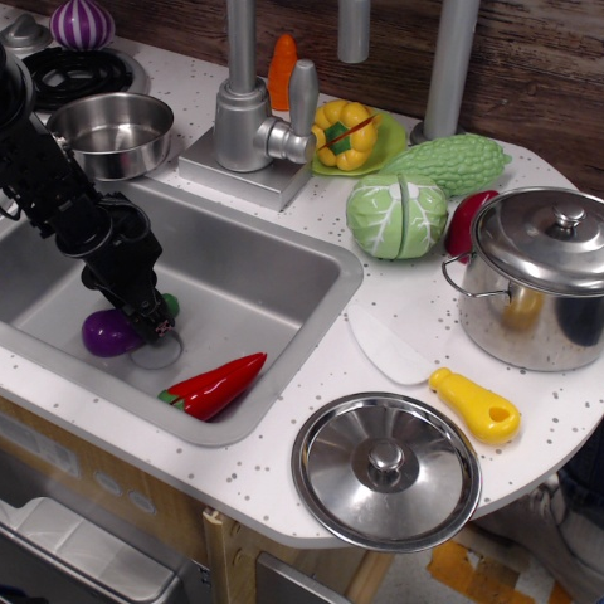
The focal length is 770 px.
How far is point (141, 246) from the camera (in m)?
0.513
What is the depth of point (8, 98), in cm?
35.9
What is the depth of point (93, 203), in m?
0.486
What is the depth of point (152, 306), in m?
0.499
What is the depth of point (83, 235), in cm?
48.2
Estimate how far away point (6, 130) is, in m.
0.367
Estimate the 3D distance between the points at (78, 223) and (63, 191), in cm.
2.1
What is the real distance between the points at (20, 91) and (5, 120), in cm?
1.6
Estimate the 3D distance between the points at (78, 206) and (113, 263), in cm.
5.2
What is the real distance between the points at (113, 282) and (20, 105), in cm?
17.0
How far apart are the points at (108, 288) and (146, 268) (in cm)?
2.9
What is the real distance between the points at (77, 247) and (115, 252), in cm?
2.6
